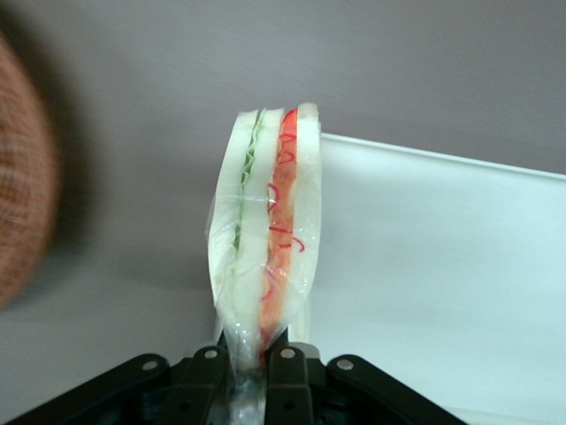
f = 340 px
From the lens, the tray near (442,266) is about 30 centimetres away.
The spot at pixel (406,365) sits deeper in the scene than the sandwich near (265,221), by 19 centimetres.
The spot at pixel (541,170) sits 28 centimetres from the camera.
The spot at pixel (56,203) sits 29 centimetres from the camera.
